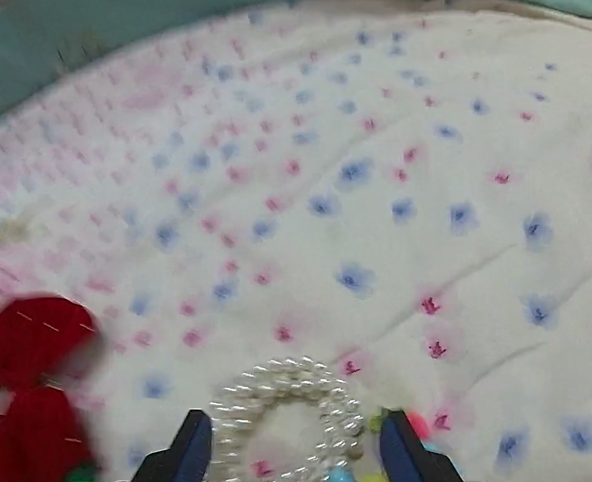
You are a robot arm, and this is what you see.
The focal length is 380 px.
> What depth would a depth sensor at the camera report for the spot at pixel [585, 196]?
Around 153 millimetres.
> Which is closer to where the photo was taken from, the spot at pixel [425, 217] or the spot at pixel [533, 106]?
The spot at pixel [425, 217].
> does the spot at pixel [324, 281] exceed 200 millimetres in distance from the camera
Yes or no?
No.
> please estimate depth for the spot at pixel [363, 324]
Around 143 millimetres.
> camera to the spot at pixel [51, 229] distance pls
Around 266 millimetres.
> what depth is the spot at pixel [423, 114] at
Around 220 millimetres.
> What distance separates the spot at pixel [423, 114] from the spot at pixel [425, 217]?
Around 88 millimetres.
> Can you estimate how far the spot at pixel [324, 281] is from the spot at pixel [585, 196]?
Around 141 millimetres.
